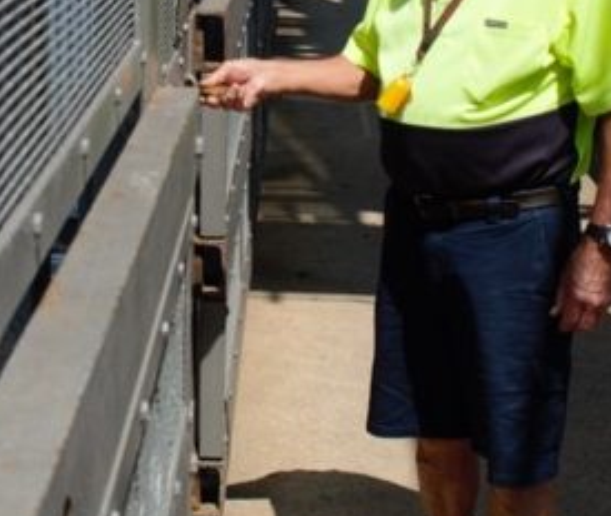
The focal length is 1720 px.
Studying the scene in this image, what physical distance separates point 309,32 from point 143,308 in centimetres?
1200

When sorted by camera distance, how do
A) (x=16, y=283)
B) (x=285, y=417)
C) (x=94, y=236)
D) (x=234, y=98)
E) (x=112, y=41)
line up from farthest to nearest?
(x=285, y=417) > (x=234, y=98) > (x=112, y=41) > (x=94, y=236) > (x=16, y=283)

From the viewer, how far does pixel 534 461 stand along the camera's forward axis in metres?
3.90

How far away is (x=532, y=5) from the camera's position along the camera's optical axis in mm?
3549

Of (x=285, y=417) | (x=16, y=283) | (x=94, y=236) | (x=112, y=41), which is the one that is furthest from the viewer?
(x=285, y=417)

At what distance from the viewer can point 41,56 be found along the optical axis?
2404 mm

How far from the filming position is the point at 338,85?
13.2 ft

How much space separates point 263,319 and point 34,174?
14.8ft

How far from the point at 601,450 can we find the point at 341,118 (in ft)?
18.5

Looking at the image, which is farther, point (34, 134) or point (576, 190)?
point (576, 190)

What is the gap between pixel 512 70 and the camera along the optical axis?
3564 millimetres

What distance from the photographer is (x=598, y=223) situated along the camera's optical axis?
365 cm

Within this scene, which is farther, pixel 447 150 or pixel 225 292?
pixel 225 292

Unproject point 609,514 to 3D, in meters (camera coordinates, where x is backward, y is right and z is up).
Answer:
(-5.10, 0.88, -0.74)

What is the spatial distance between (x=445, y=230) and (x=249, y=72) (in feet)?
1.82

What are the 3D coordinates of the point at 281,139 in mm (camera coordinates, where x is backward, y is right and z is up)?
(-10267, -145, 709)

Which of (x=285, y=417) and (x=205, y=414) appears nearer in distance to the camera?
(x=205, y=414)

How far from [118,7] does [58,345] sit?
49.0 inches

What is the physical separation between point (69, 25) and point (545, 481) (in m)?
1.80

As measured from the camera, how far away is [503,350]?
378 centimetres

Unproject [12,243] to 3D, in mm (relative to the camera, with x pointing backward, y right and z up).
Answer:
(-2084, -357, 17)

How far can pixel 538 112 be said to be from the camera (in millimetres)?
3637

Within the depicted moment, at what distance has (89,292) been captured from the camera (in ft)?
7.79
